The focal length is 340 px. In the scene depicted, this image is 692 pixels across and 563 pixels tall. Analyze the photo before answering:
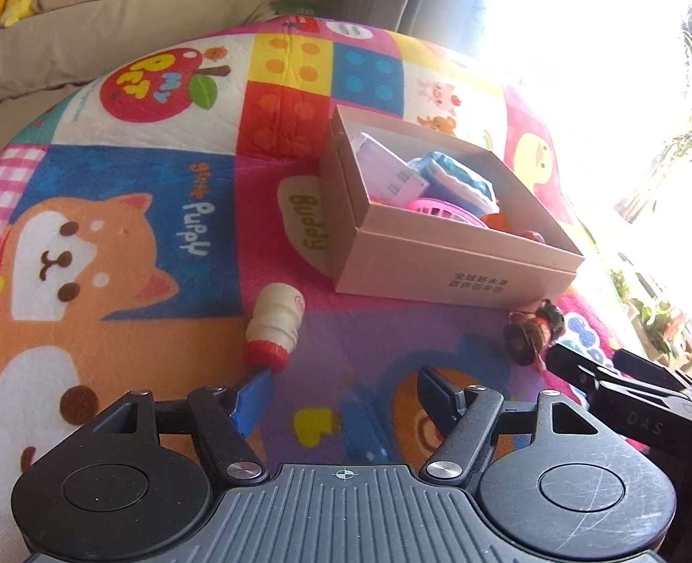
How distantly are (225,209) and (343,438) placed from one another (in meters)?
0.200

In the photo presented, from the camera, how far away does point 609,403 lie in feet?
0.398

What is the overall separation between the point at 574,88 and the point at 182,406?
9.181ft

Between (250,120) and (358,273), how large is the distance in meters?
0.227

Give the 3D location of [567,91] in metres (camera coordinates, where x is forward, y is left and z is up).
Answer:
(1.823, -1.648, 1.422)

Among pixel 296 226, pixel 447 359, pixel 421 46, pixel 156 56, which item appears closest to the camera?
pixel 447 359

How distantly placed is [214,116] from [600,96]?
2476 mm

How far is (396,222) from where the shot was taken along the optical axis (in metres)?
0.192

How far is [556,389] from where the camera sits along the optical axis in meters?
0.219

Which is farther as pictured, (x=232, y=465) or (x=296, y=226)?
(x=296, y=226)

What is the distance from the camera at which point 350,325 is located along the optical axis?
213mm

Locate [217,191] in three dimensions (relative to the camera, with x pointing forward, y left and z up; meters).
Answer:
(0.278, 0.113, 0.080)

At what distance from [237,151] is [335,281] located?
0.194 metres

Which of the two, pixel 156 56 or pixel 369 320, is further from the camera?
pixel 156 56

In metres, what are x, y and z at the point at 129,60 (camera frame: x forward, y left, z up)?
(0.682, 0.630, 0.656)

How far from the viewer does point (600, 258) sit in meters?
0.522

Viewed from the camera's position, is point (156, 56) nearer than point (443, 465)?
No

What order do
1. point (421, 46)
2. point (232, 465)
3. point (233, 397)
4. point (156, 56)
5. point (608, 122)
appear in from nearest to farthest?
point (232, 465)
point (233, 397)
point (156, 56)
point (421, 46)
point (608, 122)

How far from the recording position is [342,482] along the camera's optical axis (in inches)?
2.25

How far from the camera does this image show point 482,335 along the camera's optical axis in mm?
238

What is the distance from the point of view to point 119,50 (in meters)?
0.646

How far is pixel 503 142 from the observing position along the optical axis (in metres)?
0.490

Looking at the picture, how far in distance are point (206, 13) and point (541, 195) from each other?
996 mm
